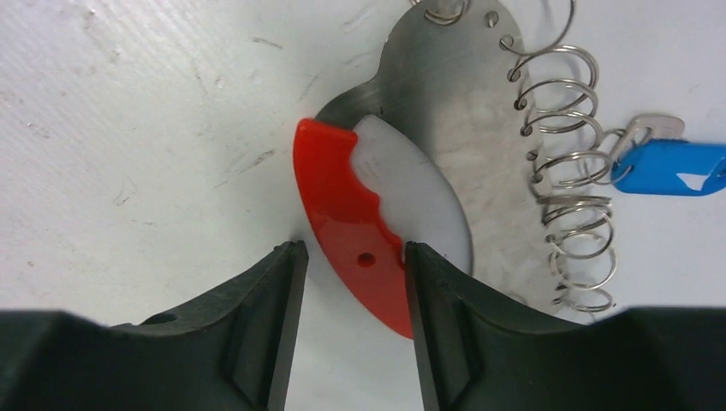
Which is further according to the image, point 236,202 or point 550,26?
point 236,202

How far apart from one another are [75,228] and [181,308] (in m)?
0.09

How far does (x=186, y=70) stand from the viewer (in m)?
0.11

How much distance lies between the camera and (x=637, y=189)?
0.14 metres

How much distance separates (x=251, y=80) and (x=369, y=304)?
10.2 cm

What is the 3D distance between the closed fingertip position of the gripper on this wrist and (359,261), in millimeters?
6

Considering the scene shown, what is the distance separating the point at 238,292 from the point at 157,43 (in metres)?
0.08

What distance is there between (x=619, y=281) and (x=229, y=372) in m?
0.18

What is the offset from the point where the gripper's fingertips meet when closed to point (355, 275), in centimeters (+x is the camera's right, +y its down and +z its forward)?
(0.1, 1.1, 0.4)

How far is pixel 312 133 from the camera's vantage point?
0.12 meters

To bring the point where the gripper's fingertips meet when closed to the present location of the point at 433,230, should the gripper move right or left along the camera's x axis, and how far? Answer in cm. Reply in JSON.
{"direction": "right", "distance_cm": 3.2}

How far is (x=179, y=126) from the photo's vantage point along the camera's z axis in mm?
121

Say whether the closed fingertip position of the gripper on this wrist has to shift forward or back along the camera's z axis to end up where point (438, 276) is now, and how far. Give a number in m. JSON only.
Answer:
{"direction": "back", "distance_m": 0.046}

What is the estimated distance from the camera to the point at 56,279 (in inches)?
6.01

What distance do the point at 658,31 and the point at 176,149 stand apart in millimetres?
158

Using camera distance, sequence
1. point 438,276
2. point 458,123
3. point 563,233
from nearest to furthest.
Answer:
1. point 438,276
2. point 458,123
3. point 563,233

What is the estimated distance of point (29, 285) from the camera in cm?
15.3

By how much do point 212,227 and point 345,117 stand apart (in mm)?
67

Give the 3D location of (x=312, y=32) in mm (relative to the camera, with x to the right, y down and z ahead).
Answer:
(-14, -51, 108)

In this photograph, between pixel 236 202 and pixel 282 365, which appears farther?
pixel 236 202

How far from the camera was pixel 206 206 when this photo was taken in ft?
0.45

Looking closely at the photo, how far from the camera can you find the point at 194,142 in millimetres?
124

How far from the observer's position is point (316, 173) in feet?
0.42

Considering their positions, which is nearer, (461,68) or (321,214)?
(461,68)

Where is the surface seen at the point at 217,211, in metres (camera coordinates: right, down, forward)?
(-0.054, 0.002, 0.139)

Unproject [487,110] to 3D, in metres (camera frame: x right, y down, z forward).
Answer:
(0.042, -0.031, 0.124)

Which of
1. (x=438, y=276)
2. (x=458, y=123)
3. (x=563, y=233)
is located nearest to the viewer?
(x=438, y=276)
